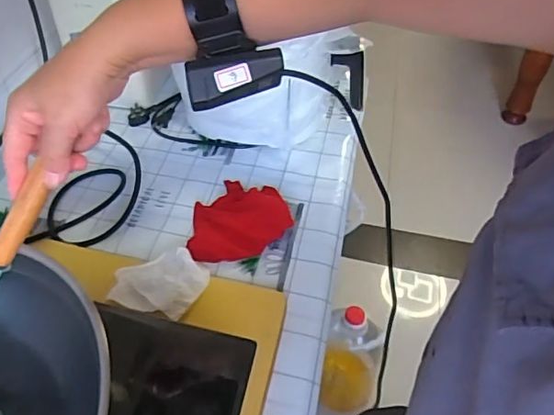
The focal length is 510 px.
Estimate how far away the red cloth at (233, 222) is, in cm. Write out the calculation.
Edges: (192, 222), (293, 222)
Actual size ~ 14.3 cm
Size in pixels = 293 - 192 = 101 px
Depth = focal length * actual size / size in pixels = 510 * 14.3 / 101 = 72.2 cm
